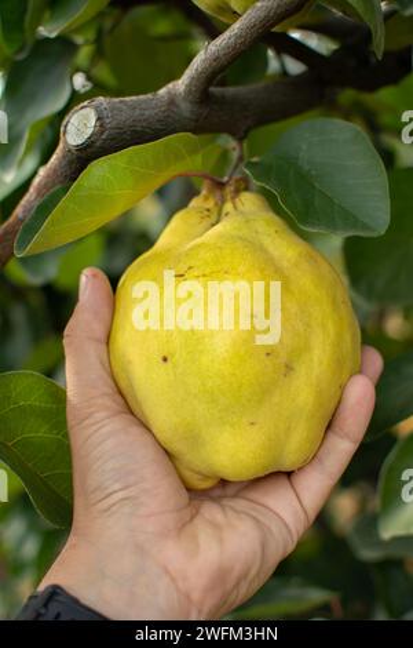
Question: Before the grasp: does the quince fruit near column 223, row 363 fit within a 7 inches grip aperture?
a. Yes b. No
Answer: a

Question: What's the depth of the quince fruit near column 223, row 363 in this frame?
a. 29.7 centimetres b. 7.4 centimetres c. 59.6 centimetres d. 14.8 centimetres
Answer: c

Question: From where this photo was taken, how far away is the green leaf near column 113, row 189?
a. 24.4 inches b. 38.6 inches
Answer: a

